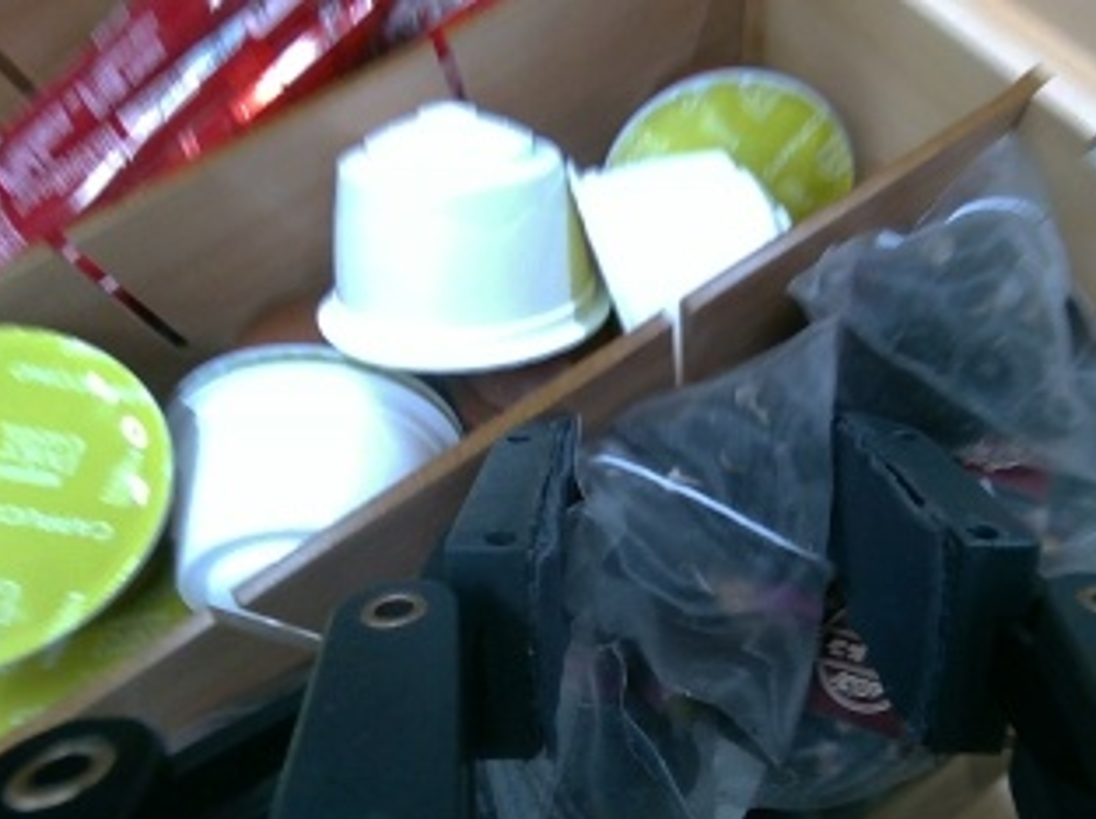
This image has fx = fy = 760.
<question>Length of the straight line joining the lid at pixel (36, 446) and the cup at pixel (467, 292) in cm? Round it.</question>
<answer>7</answer>
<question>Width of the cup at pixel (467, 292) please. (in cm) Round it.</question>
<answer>4</answer>
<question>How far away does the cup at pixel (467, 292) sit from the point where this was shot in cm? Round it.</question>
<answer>12</answer>
